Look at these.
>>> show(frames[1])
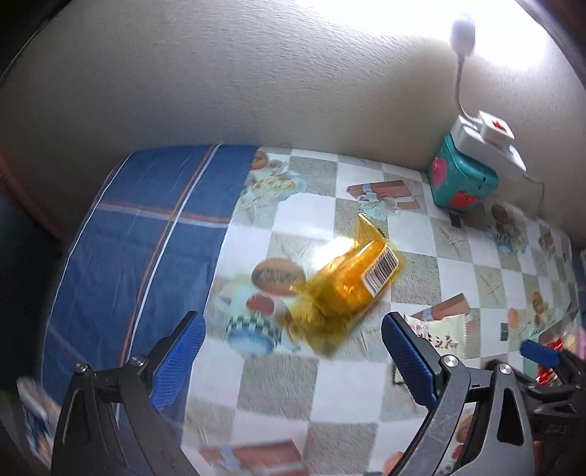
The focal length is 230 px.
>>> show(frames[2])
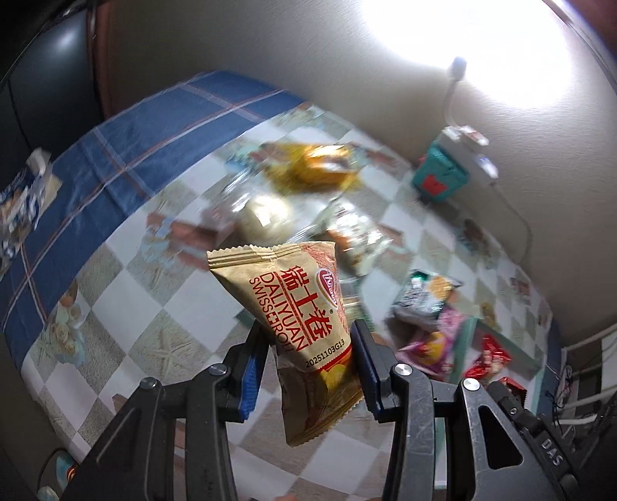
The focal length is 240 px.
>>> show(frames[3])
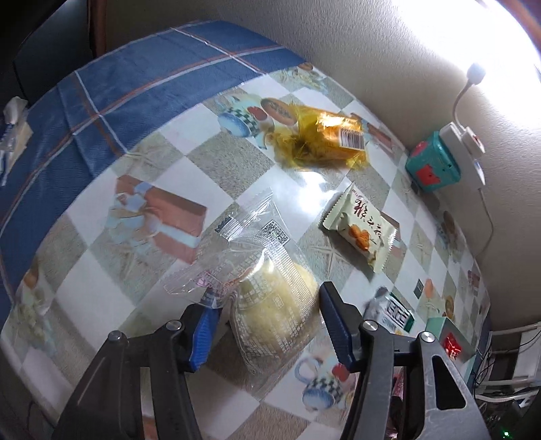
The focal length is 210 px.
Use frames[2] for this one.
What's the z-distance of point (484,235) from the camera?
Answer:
About 38.6 centimeters.
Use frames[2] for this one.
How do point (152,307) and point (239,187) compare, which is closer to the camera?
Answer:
Point (152,307).
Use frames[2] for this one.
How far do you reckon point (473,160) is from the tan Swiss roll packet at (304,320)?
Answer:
About 37.3 centimeters.
